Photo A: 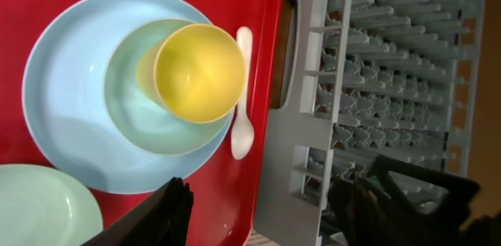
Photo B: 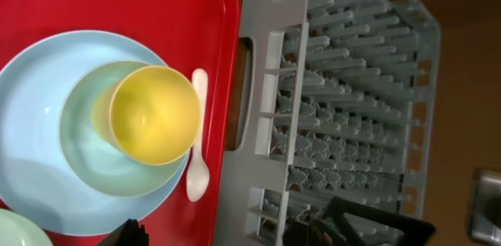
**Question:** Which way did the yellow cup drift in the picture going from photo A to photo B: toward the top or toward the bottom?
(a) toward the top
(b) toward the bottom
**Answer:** b

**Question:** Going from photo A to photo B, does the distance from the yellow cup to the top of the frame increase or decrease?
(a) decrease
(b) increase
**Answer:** b

